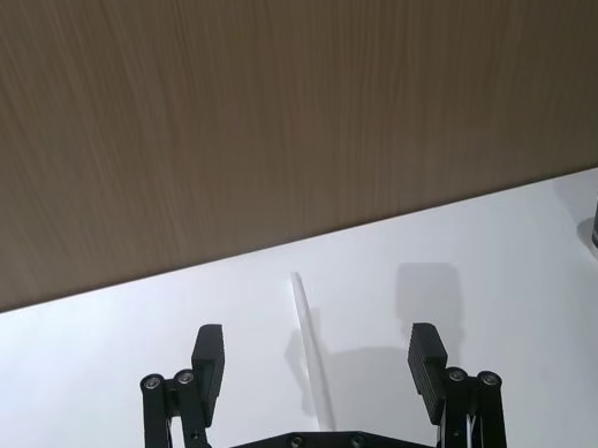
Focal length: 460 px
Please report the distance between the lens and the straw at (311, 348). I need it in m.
0.325 meters.
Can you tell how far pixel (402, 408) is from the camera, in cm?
27.6 centimeters.
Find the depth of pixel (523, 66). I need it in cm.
45.3 centimeters.
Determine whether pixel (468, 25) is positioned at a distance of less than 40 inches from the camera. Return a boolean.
True
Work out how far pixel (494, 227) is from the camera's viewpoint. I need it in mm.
448 millimeters.
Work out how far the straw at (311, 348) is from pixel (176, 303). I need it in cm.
12.8 centimeters.
